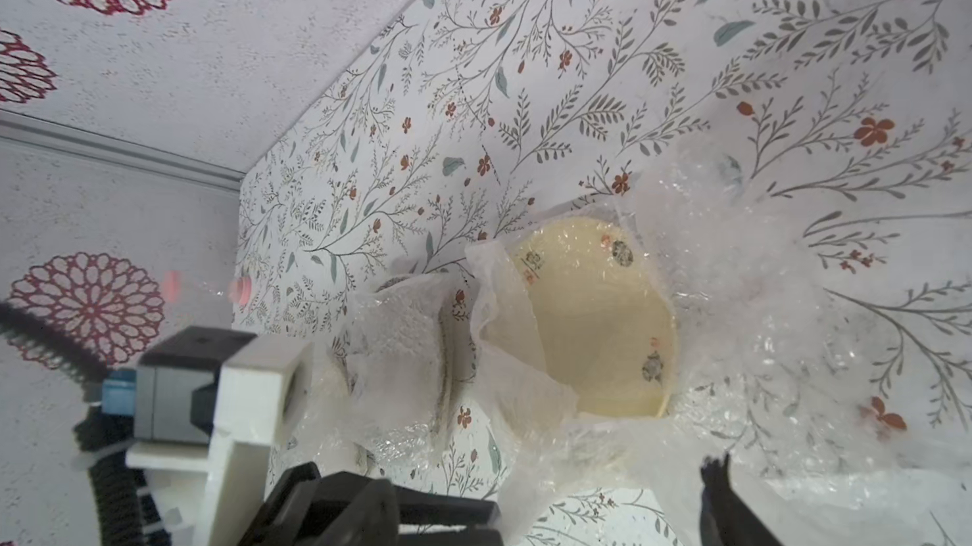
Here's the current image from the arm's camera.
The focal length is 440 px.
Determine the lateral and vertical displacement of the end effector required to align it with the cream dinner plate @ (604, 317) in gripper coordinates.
right: 0.035 metres, then down: 0.077 metres
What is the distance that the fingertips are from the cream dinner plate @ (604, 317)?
approximately 0.204 metres
